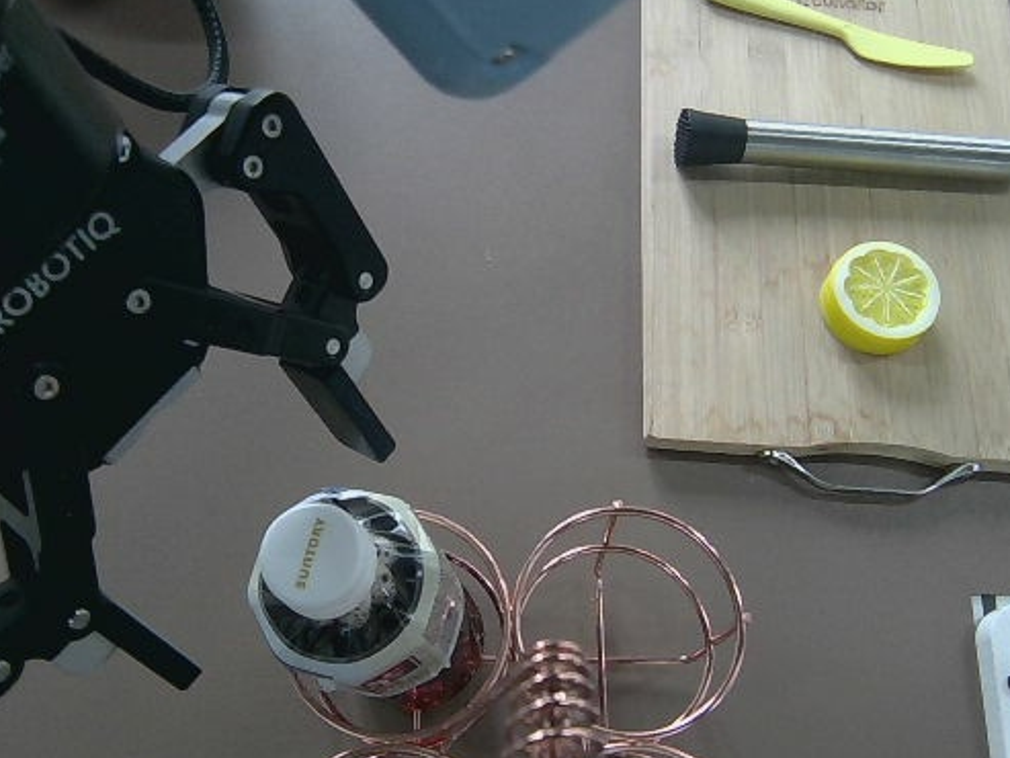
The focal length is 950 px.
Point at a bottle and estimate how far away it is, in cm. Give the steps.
Pixel: (357, 603)
Endpoints: (280, 659), (443, 557)
Apparent size = sqrt((443 - 280)**2 + (659 - 557)**2) = 192 px
Real size ~ 6.3 cm
Depth = focal length * real size / apparent size = 950 * 6.3 / 192 = 31.2 cm
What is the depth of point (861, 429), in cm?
49.8
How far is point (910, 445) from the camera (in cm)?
49.7
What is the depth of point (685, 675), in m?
0.463
